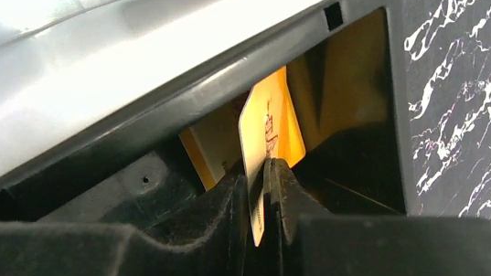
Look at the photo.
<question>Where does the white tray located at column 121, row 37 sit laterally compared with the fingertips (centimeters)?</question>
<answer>left 2.5 centimeters</answer>
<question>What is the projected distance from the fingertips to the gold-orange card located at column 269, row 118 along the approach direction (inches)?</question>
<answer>0.5 inches</answer>
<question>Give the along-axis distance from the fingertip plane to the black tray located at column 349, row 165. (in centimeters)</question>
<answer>1.6 centimeters</answer>
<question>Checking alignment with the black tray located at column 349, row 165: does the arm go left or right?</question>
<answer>right</answer>
